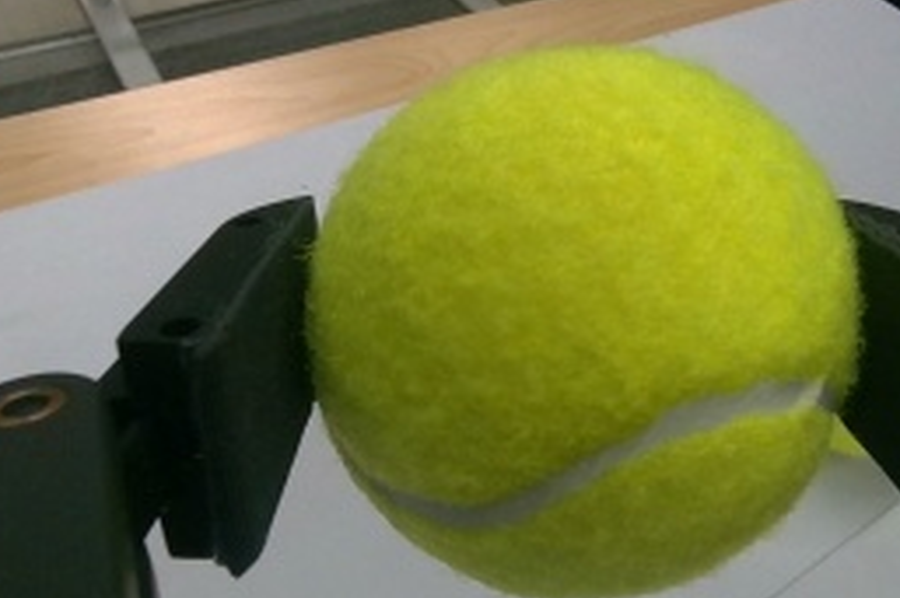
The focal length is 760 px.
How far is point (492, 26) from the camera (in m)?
0.521
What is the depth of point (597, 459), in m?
0.078
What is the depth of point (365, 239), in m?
0.087
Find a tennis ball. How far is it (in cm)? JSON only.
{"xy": [579, 326], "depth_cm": 7.6}
